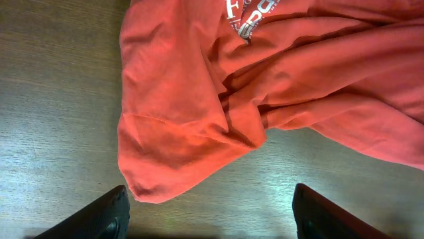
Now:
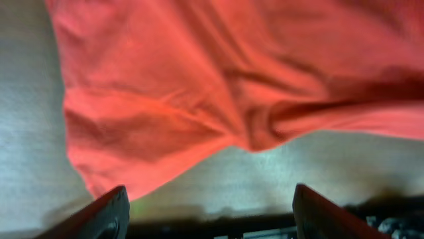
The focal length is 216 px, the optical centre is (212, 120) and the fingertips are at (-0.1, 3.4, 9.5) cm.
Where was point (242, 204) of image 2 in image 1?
[256, 230]
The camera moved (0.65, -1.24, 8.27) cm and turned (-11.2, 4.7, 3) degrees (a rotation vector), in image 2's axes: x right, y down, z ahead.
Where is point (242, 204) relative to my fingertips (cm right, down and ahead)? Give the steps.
Match in image 1: (256, 230)
Lens distortion: small
With the camera's turn undone = (256, 230) rotated by (11.2, -4.7, -3) degrees = (239, 178)
Disparity in y = 178 − 204 = -26 px
Pixels from centre = 178 − 120 = 58 px
Depth = (focal length × move down − pixels from centre × move ahead) ÷ disparity = (216 × (-1.24) − 58 × 8.27) ÷ (-26) = (-267.84 − 479.66) ÷ (-26) = -747.5 ÷ (-26) = 28.8 cm
Right of the camera = (x − centre x) × depth ÷ focal length = (242 − 212) × 28.8 ÷ 216 = 4.0 cm
Down from the camera = (y − centre y) × depth ÷ focal length = (204 − 120) × 28.8 ÷ 216 = 11.2 cm
Offset = (right, down, depth) − fingertips = (4.0, 11.2, 28.8) − (-0.1, 3.4, 9.5) = (4.1, 7.8, 19.3) cm
Is that point where the fingertips would close? no
